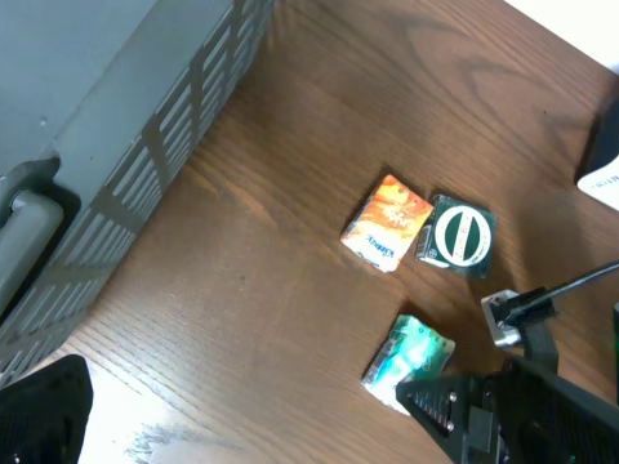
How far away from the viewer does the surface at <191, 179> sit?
0.374 m.

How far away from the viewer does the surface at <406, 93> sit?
0.431 m.

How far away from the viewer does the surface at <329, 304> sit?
0.386 m.

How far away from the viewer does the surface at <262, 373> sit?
0.366 m.

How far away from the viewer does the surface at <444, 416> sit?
0.325 m.

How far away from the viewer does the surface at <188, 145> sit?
0.302 m.

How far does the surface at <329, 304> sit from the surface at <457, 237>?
0.134 m.

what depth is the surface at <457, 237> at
0.394 m.

